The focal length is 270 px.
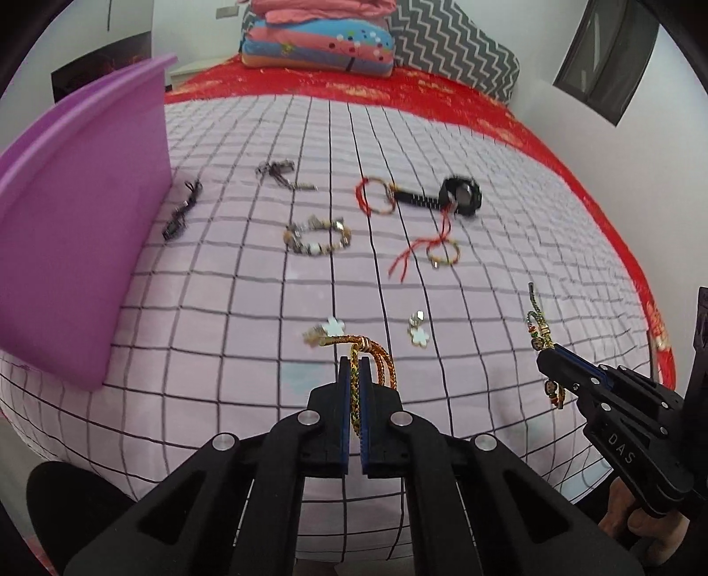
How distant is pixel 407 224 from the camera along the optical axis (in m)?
0.34

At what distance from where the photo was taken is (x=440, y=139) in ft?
1.82

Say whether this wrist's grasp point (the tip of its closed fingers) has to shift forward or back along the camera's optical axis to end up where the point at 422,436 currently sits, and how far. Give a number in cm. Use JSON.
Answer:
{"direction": "back", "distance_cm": 6.1}

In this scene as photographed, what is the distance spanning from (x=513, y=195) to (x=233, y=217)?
52.8 centimetres

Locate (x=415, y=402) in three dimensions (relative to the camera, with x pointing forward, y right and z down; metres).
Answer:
(0.213, 0.051, 0.089)

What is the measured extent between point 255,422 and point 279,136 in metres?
0.44

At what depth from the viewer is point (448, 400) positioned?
21.7 centimetres

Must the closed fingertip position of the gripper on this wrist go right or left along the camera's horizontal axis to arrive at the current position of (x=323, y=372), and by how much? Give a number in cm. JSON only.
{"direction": "left", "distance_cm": 2.5}

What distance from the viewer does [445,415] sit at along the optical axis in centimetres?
21.0

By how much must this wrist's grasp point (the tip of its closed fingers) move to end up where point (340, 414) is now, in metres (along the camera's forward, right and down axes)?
(-0.049, -0.004, 0.003)

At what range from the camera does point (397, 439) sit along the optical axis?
7.3 centimetres

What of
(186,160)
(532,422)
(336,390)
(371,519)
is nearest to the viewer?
(336,390)

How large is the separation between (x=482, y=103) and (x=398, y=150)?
1.26m

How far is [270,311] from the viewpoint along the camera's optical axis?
0.761 feet

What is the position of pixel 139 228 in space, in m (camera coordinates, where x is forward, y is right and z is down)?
(0.219, -0.233, -0.074)

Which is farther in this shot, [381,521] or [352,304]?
[352,304]

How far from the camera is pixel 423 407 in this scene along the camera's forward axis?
8.32 inches

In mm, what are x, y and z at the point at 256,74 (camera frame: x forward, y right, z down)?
(715, -365, -830)

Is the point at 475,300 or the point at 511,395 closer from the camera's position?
the point at 511,395

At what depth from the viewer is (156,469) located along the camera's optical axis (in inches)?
5.45

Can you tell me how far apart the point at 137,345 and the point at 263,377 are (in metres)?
0.12

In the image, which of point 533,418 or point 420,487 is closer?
point 420,487

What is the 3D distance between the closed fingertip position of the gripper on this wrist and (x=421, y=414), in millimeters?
115

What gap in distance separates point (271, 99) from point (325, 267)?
0.55m

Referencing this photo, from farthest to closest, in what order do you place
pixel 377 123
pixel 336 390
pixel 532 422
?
1. pixel 377 123
2. pixel 532 422
3. pixel 336 390

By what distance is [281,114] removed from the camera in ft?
1.54
